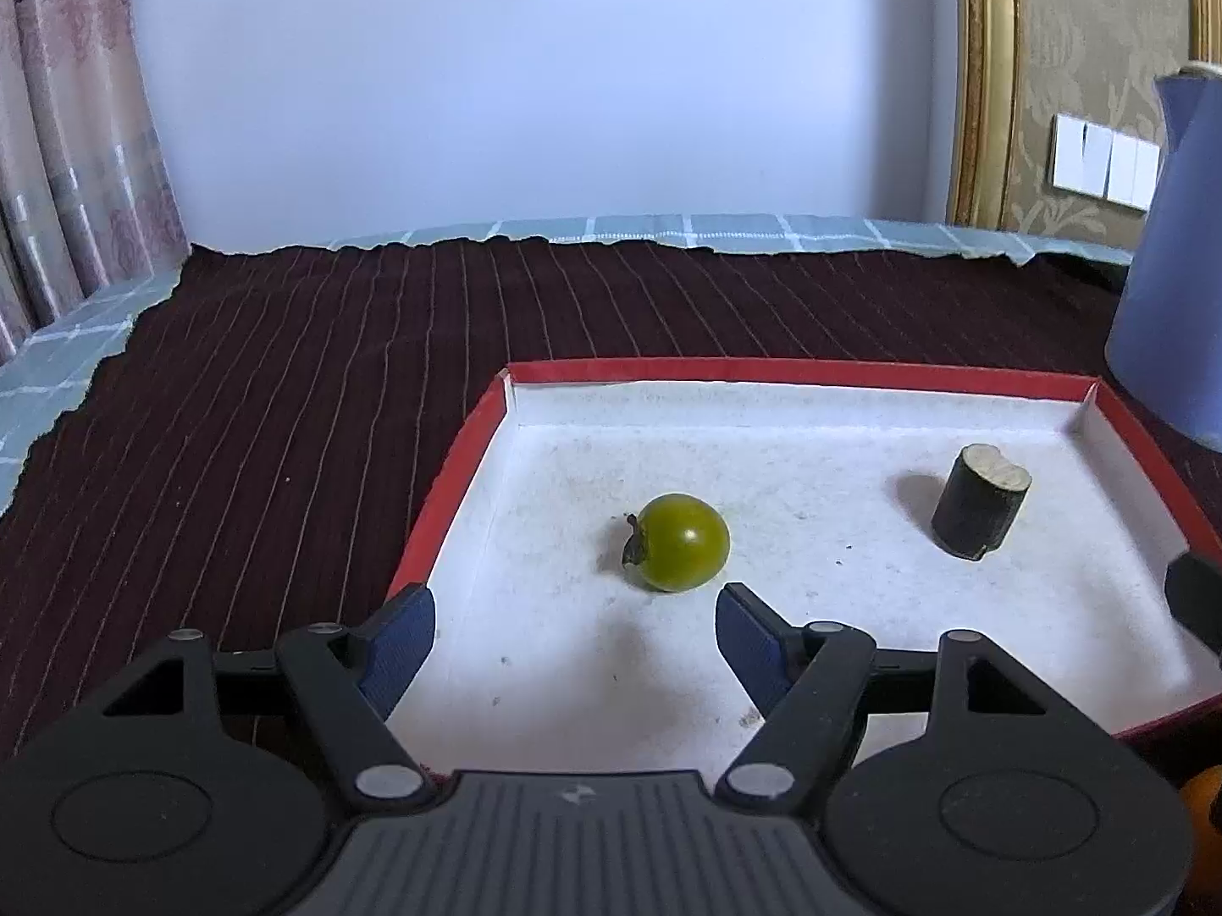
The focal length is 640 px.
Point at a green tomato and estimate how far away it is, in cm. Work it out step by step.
Pixel: (678, 543)
Opposite edges: (631, 536), (728, 550)
Size in the image = sqrt((728 - 631)^2 + (550 - 536)^2) = 98 px
Real size ≈ 3.4 cm
Distance = focal length * real size / size in the image = 640 * 3.4 / 98 = 22.2 cm
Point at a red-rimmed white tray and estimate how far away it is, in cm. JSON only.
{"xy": [556, 664], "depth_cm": 20.1}
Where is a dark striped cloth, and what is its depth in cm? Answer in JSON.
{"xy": [236, 481], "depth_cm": 29.1}
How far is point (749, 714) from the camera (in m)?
0.180
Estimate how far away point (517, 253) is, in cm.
49.7
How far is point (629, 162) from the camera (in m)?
0.771
